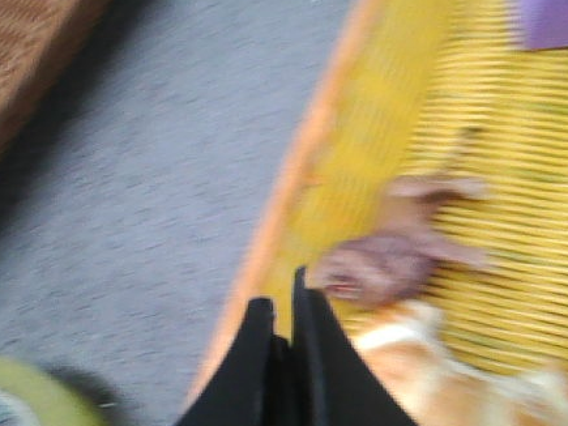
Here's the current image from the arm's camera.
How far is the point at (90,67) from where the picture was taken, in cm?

44.5cm

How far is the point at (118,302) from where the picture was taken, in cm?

36.2cm

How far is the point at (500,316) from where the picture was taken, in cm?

32.0cm

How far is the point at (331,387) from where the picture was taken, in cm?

8.4cm

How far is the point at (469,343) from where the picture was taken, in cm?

31.6cm

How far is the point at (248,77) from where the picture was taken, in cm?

42.2cm

